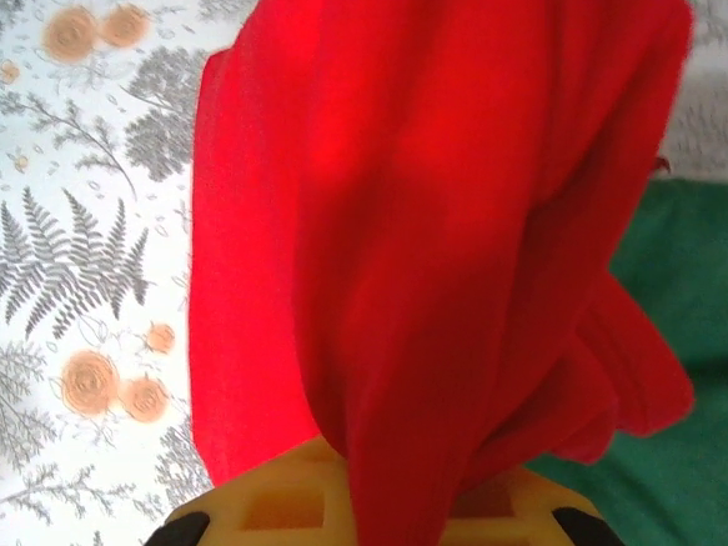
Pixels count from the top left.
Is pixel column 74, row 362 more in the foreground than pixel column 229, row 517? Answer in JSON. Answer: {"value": false}
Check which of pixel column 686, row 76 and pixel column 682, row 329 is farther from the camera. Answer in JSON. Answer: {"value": "pixel column 686, row 76"}
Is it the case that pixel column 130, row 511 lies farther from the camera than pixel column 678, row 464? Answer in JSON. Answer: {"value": true}
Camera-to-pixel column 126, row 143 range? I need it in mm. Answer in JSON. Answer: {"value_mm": 324}
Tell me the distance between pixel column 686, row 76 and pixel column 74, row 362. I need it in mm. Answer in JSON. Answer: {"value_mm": 412}
